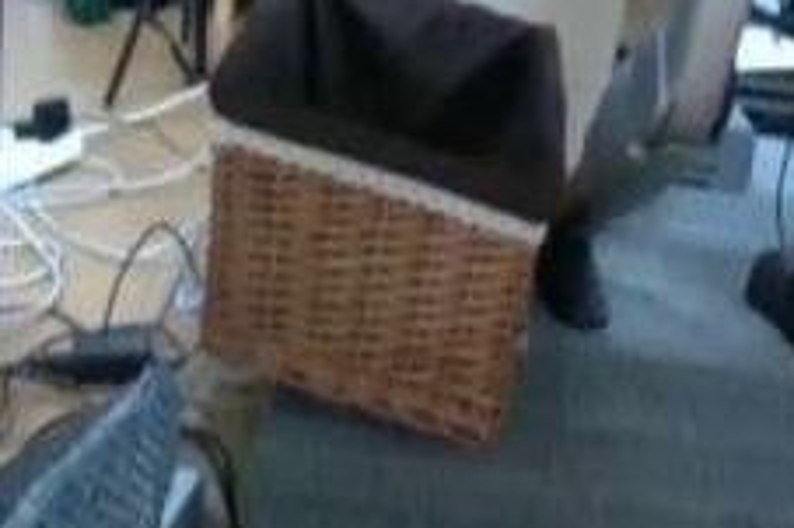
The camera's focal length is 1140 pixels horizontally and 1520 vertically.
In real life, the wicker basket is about 28.2 cm long.
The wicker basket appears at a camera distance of 103.7 cm.
